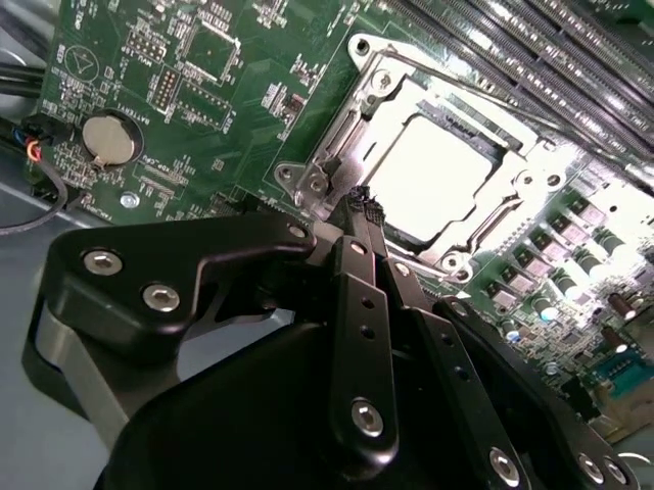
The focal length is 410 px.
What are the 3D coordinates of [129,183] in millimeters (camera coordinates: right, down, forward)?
(-84, -26, 172)

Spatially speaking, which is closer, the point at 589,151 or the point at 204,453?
the point at 204,453

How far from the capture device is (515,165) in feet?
0.511

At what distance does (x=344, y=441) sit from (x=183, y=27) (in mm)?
143

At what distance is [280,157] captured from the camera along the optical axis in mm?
164

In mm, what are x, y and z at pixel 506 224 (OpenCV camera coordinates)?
(78, -8, 174)

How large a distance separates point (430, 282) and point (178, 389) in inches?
5.82

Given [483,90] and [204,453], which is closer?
[204,453]

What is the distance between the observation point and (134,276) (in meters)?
0.072

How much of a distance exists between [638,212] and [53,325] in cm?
21.0

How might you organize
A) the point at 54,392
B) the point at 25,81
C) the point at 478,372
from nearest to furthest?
the point at 54,392 < the point at 478,372 < the point at 25,81

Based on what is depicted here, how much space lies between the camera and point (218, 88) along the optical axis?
15.1 cm

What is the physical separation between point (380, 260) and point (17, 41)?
0.541 feet

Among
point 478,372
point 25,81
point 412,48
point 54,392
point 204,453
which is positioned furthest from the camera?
point 25,81

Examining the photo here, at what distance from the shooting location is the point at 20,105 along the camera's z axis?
0.171 metres

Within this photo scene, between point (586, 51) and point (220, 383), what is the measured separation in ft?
0.514

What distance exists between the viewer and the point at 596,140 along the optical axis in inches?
6.03

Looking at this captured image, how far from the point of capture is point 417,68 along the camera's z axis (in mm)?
141

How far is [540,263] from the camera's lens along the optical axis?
177mm

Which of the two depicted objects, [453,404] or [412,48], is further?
[412,48]

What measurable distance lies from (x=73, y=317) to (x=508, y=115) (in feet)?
0.499

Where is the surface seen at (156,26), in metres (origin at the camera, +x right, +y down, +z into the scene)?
(-0.059, -0.076, 0.141)

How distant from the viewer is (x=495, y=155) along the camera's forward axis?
0.515ft
